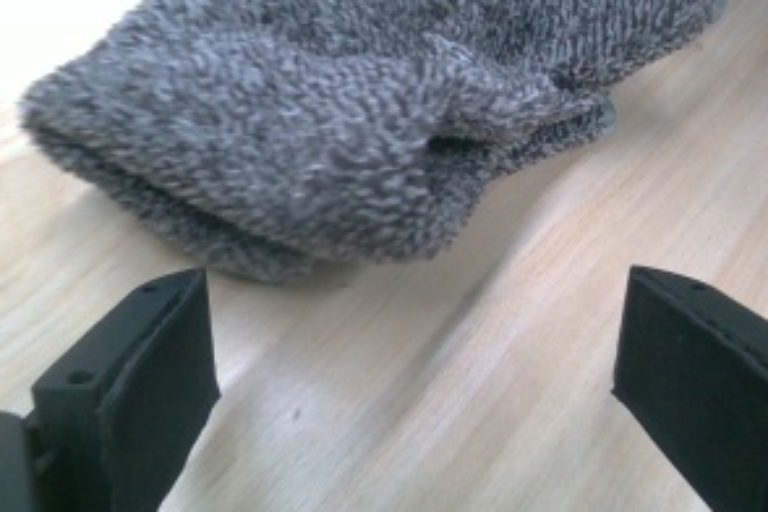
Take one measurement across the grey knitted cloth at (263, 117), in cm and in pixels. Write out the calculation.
Physical span ≈ 14.2 cm
Endpoints: (22, 117), (612, 117)
Span in the image = 612 - 22 = 590 px
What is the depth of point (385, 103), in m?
0.085
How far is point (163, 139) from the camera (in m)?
0.104
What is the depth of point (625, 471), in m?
0.121
